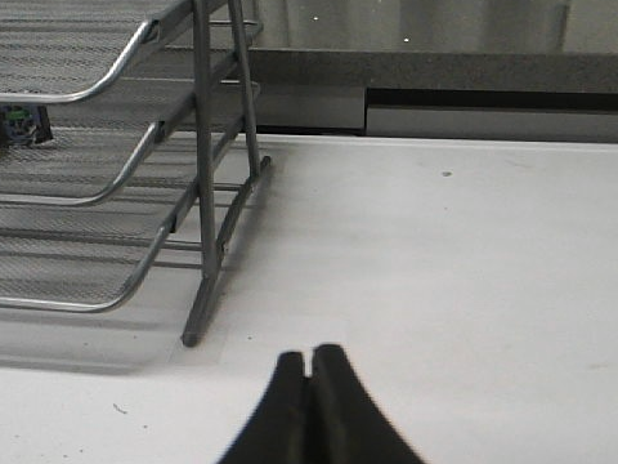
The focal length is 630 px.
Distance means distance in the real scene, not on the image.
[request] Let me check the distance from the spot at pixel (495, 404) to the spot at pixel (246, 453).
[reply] 30.0 cm
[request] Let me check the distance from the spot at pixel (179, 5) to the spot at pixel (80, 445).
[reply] 24.4 cm
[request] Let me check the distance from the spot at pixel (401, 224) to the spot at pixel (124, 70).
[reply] 27.8 cm
